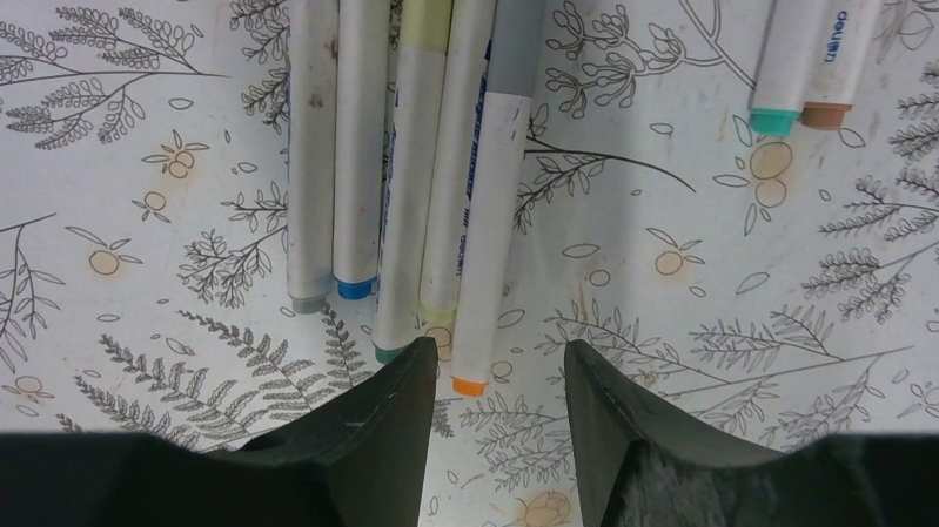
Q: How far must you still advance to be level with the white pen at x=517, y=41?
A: 0.05 meters along the approach axis.
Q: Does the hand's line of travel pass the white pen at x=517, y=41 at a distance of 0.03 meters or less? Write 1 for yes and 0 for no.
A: 0
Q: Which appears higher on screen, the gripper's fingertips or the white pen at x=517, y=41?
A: In the photo, the white pen at x=517, y=41 appears higher than the gripper's fingertips.
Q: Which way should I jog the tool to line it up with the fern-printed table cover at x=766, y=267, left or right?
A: I'm going with right.
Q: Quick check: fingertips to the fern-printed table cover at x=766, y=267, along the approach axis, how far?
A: Roughly 0.03 meters ahead of the tips.
